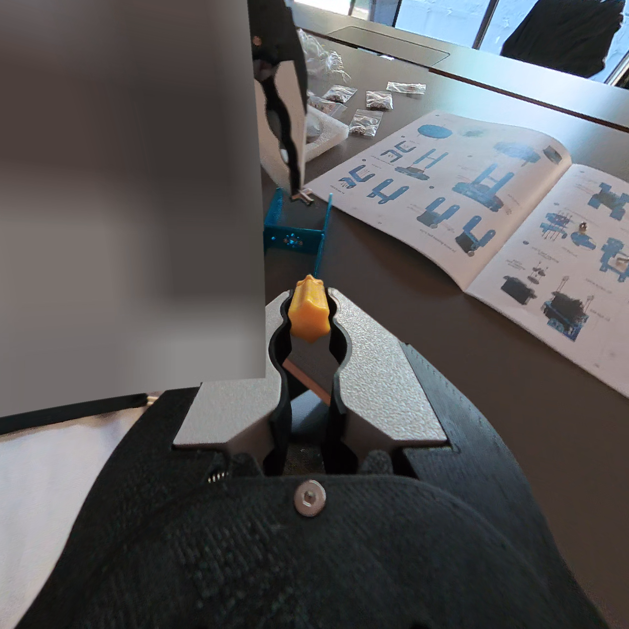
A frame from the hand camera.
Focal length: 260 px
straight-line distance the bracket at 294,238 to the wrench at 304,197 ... 5.3 cm
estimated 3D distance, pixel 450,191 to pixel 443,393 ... 28.7 cm
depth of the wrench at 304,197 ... 26.5 cm
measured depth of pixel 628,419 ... 18.1 cm
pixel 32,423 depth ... 16.4 cm
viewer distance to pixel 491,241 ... 25.9 cm
